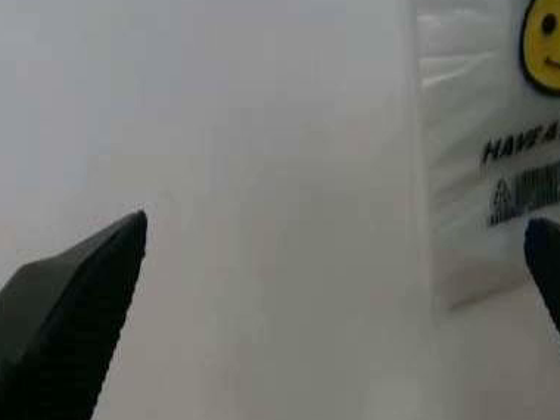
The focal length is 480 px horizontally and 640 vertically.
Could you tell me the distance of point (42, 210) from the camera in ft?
1.44

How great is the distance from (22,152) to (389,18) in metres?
0.34

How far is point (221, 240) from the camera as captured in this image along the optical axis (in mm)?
466

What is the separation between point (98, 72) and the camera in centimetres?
42.0

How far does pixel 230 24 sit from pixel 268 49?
37 millimetres

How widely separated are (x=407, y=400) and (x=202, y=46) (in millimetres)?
358

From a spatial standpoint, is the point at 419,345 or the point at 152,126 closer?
the point at 152,126

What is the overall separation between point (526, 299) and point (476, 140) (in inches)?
6.75

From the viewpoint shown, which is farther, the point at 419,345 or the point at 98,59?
the point at 419,345

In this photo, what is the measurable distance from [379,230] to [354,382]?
0.13 m

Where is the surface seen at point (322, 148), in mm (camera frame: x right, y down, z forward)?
(41, -44, 458)

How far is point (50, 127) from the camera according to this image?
42.5 centimetres

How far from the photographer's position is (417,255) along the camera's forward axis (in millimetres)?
493

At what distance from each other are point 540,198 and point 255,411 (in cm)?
33.9

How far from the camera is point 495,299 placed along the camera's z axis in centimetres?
51.4

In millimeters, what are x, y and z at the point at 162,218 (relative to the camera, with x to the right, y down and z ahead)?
(-110, 7, 454)

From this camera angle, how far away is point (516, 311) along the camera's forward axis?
52.5 cm

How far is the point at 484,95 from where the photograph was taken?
1.428ft

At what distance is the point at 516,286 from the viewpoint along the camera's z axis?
20.17 inches

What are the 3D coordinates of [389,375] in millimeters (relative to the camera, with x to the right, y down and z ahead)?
(122, 137, 521)
